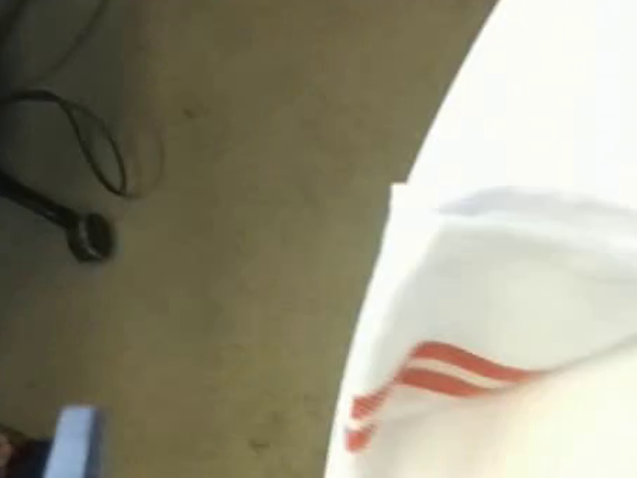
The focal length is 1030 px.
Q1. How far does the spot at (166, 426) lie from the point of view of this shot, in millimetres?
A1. 1456

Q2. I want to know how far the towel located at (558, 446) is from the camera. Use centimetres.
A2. 38.3

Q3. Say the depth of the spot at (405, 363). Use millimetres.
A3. 391

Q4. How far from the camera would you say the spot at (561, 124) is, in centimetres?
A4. 39.4

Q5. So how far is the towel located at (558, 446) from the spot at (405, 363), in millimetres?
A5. 62

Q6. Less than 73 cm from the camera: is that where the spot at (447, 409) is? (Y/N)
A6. Y

